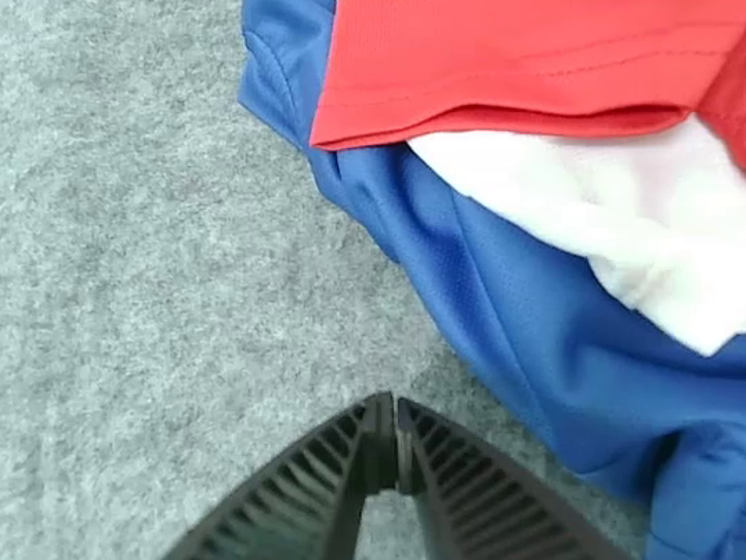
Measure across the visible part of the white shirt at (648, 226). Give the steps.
True span ≈ 4.5 cm
Endpoints: (606, 289), (712, 134)
Span in pixels = √((712 - 606)² + (289 - 134)²) = 188 px
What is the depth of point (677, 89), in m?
0.13
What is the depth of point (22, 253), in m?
0.20
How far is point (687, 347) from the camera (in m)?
0.14
